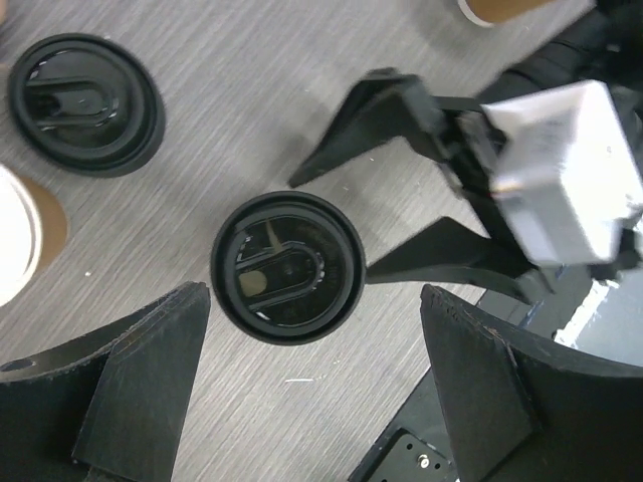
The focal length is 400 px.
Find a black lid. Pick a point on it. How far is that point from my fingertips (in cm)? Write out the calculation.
Where the fingertips would meet: at (313, 291), depth ≈ 14.9 cm
Black lid: at (85, 104), depth ≈ 24.4 cm
Forward = object depth - fingertip depth = 24.4 - 14.9 = 9.5 cm
Right of the fingertips ≈ -14.5 cm
Down from the fingertips ≈ -10.5 cm
Total distance = sqrt(forward^2 + right^2 + down^2) = sqrt(9.5^2 + (-14.5)^2 + (-10.5)^2) = 20.3 cm
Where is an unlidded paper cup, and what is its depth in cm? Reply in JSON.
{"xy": [500, 14], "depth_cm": 33.1}
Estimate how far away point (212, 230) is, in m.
0.31
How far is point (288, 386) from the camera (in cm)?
33.8
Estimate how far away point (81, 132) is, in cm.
24.3
